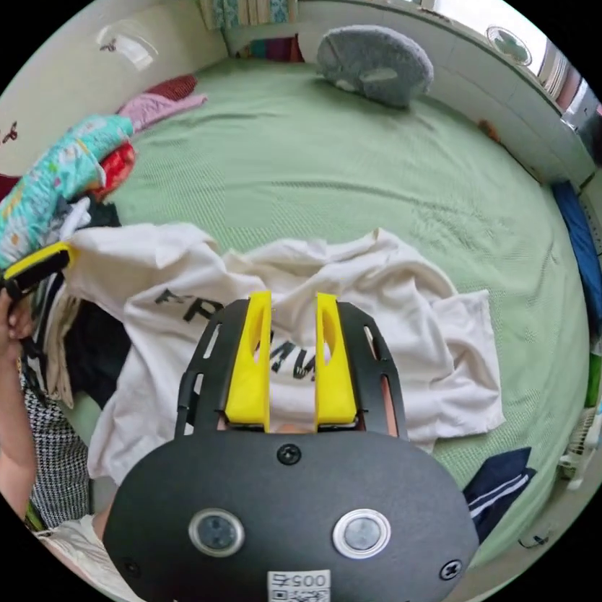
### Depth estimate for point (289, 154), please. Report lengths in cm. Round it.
35 centimeters

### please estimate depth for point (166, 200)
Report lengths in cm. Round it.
32 centimeters

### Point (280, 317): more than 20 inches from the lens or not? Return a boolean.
False

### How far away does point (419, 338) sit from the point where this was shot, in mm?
226 millimeters

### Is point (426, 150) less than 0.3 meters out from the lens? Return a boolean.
False

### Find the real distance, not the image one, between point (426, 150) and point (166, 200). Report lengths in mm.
644 millimeters

